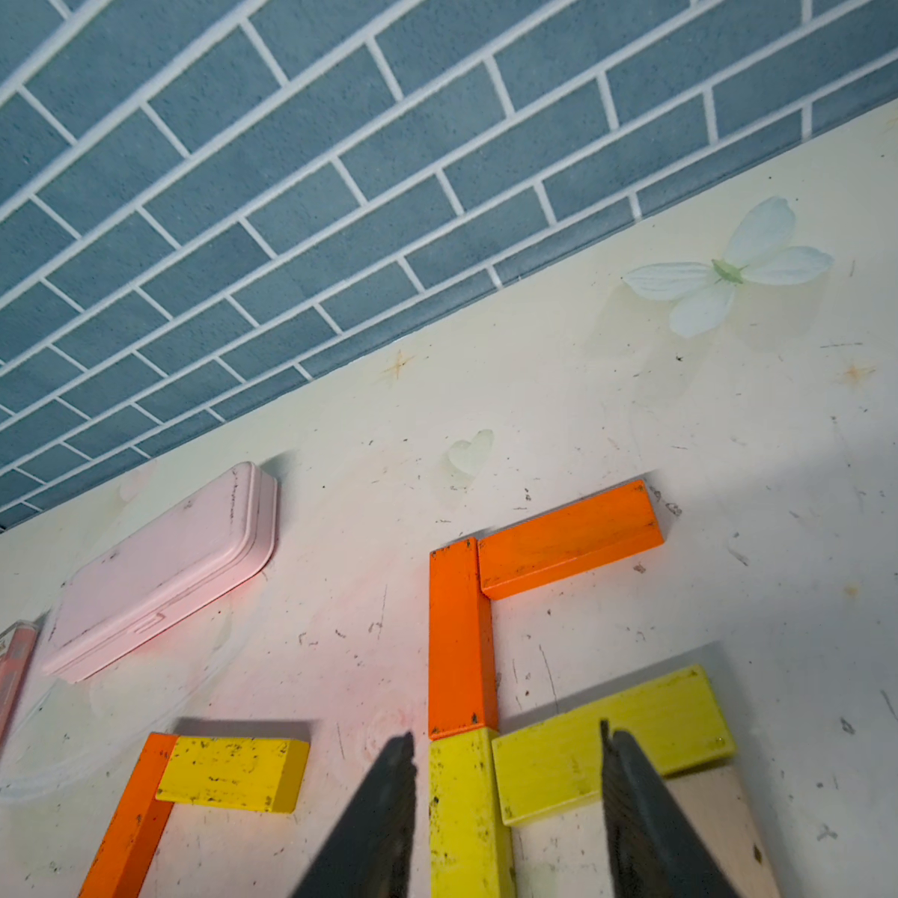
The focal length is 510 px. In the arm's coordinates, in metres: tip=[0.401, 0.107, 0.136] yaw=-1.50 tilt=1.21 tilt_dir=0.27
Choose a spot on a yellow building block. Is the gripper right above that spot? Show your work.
Yellow building block: pixel (550, 756)
Spot straight below the gripper: (655, 834)
Error right in the image: about -0.032 m
Error up in the image: about 0.024 m
Image right, in the arm's axes = (cos(yaw), sin(yaw)) = (cos(-1.50), sin(-1.50)) = (0.071, -0.997)
Image up, in the arm's axes = (-sin(yaw), cos(yaw)) = (0.997, 0.071)
Move = error right * image right + error up * image up = -0.032 * (0.071, -0.997) + 0.024 * (0.997, 0.071) = (0.022, 0.034) m
Target = tip + move = (0.401, 0.107) + (0.022, 0.034) = (0.423, 0.141) m
Length of the move = sqrt(0.022^2 + 0.034^2) = 0.040 m
Lined up (within 0.02 m)? 0.040 >= 0.02, so no
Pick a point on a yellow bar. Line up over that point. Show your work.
Yellow bar: pixel (470, 846)
Spot straight below the gripper: (655, 834)
Error right in the image: about -0.066 m
Error up in the image: about -0.002 m
Image right, in the arm's axes = (cos(yaw), sin(yaw)) = (cos(-1.50), sin(-1.50)) = (0.071, -0.997)
Image up, in the arm's axes = (-sin(yaw), cos(yaw)) = (0.997, 0.071)
Move = error right * image right + error up * image up = -0.066 * (0.071, -0.997) + (-0.002) * (0.997, 0.071) = (-0.007, 0.066) m
Target = tip + move = (0.401, 0.107) + (-0.007, 0.066) = (0.394, 0.173) m
Length of the move = sqrt((-0.007)^2 + 0.066^2) = 0.066 m
Lined up before moving (within 0.02 m)? 0.066 >= 0.02, so no
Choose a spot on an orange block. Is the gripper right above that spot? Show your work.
Orange block: pixel (135, 828)
Spot straight below the gripper: (655, 834)
Error right in the image: about -0.273 m
Error up in the image: about 0.011 m
Image right, in the arm's axes = (cos(yaw), sin(yaw)) = (cos(-1.50), sin(-1.50)) = (0.071, -0.997)
Image up, in the arm's axes = (-sin(yaw), cos(yaw)) = (0.997, 0.071)
Move = error right * image right + error up * image up = -0.273 * (0.071, -0.997) + 0.011 * (0.997, 0.071) = (-0.008, 0.273) m
Target = tip + move = (0.401, 0.107) + (-0.008, 0.273) = (0.393, 0.380) m
Length of the move = sqrt((-0.008)^2 + 0.273^2) = 0.273 m
Lined up (within 0.02 m)? 0.273 >= 0.02, so no
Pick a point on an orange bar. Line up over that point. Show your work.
Orange bar: pixel (595, 531)
Spot straight below the gripper: (655, 834)
Error right in the image: about -0.003 m
Error up in the image: about 0.111 m
Image right, in the arm's axes = (cos(yaw), sin(yaw)) = (cos(-1.50), sin(-1.50)) = (0.071, -0.997)
Image up, in the arm's axes = (-sin(yaw), cos(yaw)) = (0.997, 0.071)
Move = error right * image right + error up * image up = -0.003 * (0.071, -0.997) + 0.111 * (0.997, 0.071) = (0.110, 0.011) m
Target = tip + move = (0.401, 0.107) + (0.110, 0.011) = (0.511, 0.118) m
Length of the move = sqrt(0.110^2 + 0.011^2) = 0.111 m
Lined up before moving (within 0.02 m)? 0.111 >= 0.02, so no
